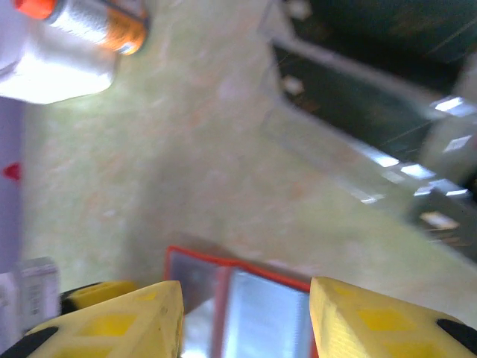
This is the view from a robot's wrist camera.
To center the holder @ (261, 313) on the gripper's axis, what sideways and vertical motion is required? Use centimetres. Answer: Right: 1.5 cm; down: 11.3 cm.
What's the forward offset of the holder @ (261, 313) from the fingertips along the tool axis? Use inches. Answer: About 3.5 in.
